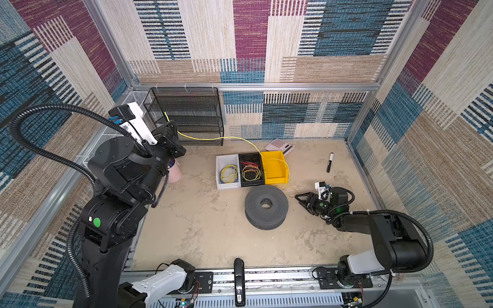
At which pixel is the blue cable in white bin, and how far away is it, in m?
(229, 174), 1.010 m
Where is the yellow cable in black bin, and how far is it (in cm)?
(258, 173), 103.3 cm
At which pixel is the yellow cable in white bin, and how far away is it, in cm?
(229, 174), 101.0 cm
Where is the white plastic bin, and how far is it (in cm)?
(227, 172), 105.7 cm
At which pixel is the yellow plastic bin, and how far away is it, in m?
(273, 173), 1.067 m
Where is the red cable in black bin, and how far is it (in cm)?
(250, 164), 100.8 cm
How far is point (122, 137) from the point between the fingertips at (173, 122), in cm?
18.3
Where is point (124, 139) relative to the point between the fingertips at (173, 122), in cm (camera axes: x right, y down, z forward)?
-1.1, 6.2, -17.5
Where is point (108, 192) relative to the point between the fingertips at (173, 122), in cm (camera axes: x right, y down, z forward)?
-6.5, 15.5, -13.5
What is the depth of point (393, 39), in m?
0.84
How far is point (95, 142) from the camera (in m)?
0.69
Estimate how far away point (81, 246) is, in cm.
32.2
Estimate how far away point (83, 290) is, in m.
0.33
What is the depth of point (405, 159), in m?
0.83
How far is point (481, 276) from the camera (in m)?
0.57
